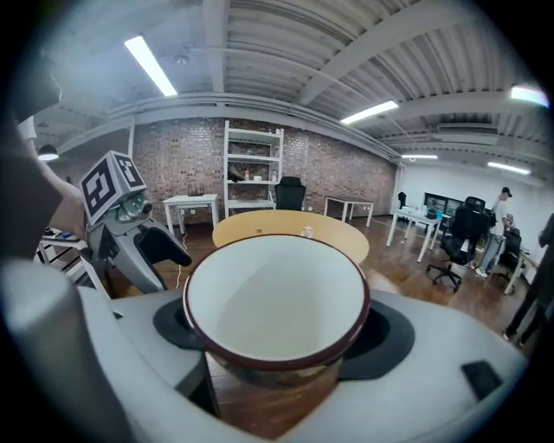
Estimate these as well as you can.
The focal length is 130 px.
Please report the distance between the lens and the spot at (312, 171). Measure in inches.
126.0in.

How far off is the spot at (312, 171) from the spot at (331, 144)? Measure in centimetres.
101.8cm.

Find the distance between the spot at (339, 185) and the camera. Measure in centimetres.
359.4cm.

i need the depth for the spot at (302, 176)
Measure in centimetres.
315.1cm.

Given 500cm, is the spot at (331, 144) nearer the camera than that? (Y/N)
Y.

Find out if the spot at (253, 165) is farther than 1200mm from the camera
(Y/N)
Y.

